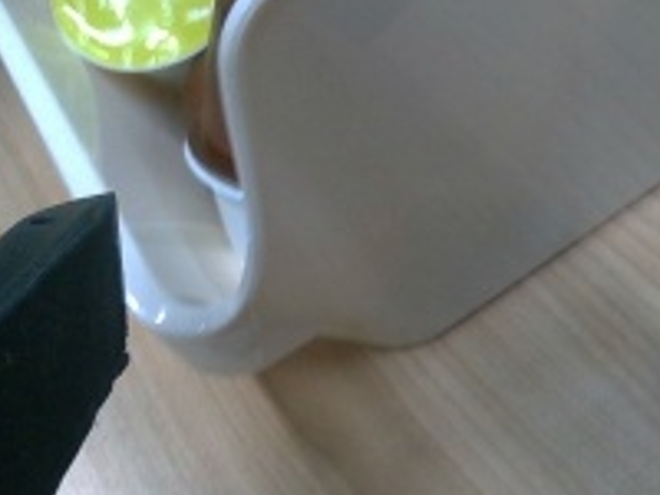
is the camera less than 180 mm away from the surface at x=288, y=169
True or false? true
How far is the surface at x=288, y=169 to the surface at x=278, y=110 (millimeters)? Roughly 10 mm.
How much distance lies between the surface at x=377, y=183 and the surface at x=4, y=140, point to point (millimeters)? My estimate is 156 mm.
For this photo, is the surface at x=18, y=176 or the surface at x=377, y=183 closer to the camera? Going with the surface at x=377, y=183.
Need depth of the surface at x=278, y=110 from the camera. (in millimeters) I'd say 84 mm.
